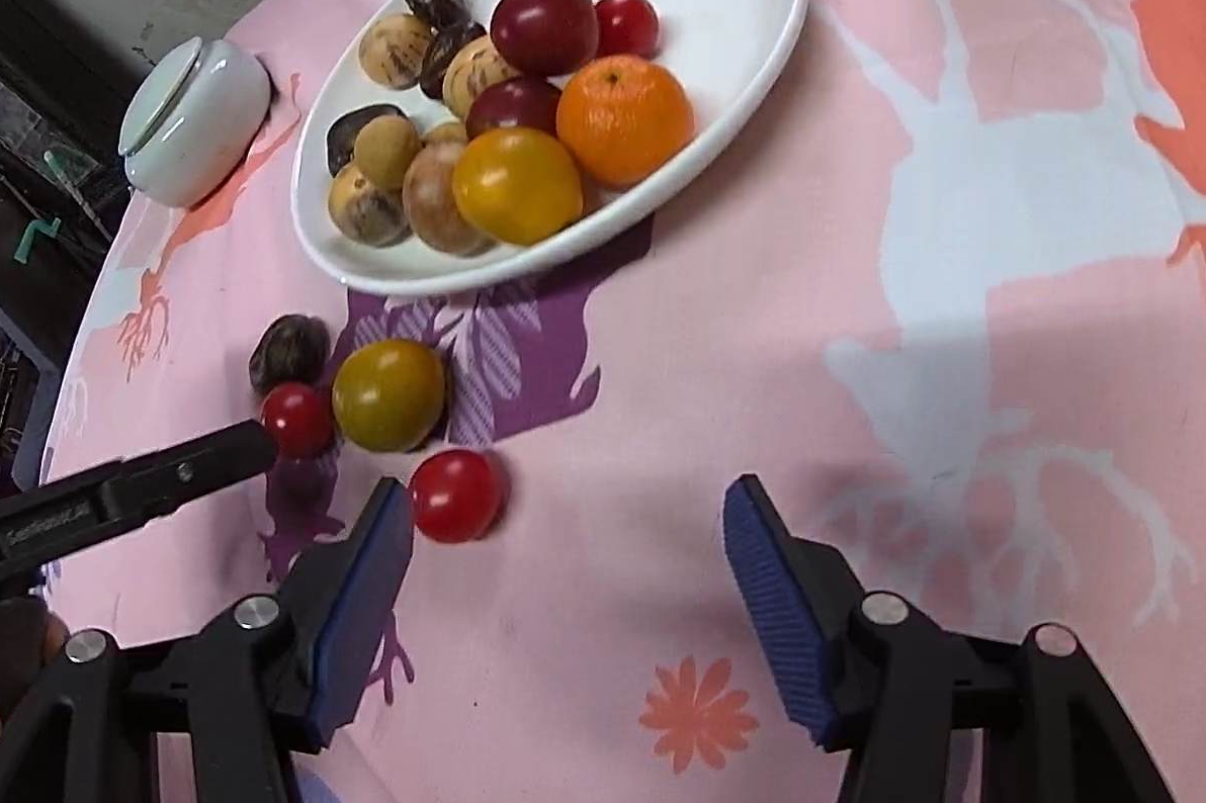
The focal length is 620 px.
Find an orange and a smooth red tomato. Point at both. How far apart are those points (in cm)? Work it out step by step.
Orange: pixel (621, 110), depth ≈ 18.3 cm
Smooth red tomato: pixel (453, 489), depth ≈ 18.1 cm
Gap across the image ≈ 12.7 cm
Depth gap = 18.3 − 18.1 = 0.2 cm
Straight-line distance = √(gap across the image² + depth gap²) = √(12.7² + 0.2²) = 12.7 cm
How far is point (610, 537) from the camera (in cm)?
17.5
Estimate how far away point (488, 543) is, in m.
0.192
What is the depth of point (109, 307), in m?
0.429
